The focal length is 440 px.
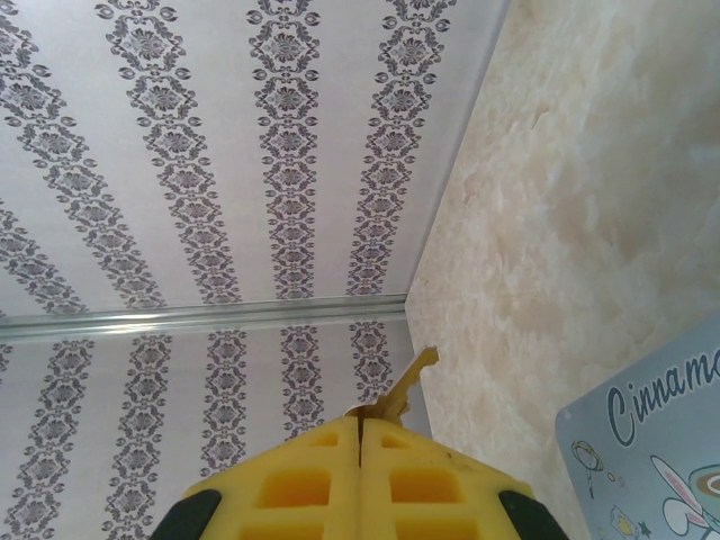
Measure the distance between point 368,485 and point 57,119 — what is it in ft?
1.893

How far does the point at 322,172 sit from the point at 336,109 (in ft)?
0.330

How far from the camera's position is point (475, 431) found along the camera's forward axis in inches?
21.06

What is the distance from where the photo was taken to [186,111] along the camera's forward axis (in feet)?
1.637

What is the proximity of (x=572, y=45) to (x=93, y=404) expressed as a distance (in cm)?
83.1

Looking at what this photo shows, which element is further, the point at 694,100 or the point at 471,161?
the point at 471,161

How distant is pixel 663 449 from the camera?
0.534ft

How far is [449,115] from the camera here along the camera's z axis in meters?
0.543

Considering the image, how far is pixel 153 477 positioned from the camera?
2.256 ft

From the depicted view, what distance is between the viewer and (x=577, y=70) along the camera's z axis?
1.025ft

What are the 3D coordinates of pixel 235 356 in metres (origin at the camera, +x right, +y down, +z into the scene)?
(-0.229, 0.150, 0.814)

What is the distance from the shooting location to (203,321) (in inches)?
32.70

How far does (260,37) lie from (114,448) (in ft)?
2.140

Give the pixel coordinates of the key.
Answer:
(411, 377)

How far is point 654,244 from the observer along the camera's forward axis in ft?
0.836

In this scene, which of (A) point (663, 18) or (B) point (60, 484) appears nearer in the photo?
(A) point (663, 18)

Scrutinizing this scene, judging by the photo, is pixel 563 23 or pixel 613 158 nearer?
pixel 613 158

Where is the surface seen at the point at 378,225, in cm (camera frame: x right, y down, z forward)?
(2.9, -7.8, 70.7)
